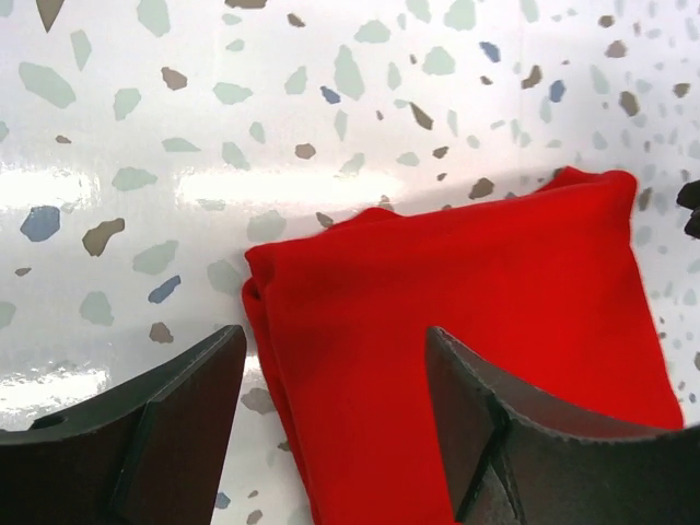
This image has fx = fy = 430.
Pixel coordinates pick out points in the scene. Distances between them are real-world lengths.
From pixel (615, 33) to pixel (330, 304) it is 279 mm.
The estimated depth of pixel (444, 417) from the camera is 119 mm.
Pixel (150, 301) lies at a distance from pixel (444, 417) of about 138 mm.
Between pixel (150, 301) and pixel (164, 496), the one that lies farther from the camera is pixel (150, 301).
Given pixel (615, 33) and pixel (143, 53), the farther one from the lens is pixel (615, 33).
